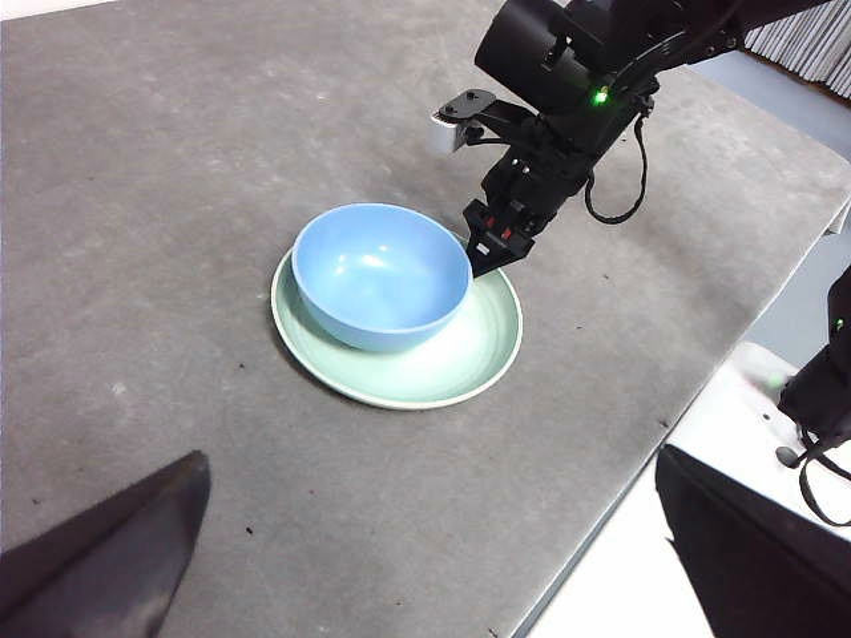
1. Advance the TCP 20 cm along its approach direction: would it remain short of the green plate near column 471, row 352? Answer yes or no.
Yes
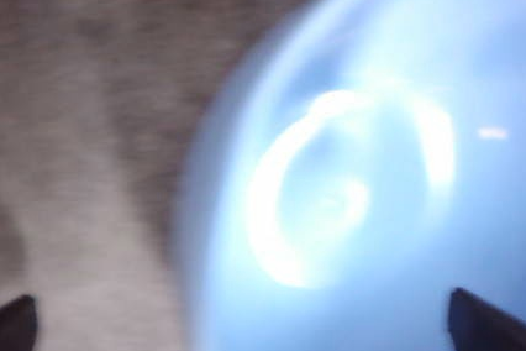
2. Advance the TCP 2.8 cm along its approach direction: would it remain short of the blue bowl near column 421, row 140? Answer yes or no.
Yes
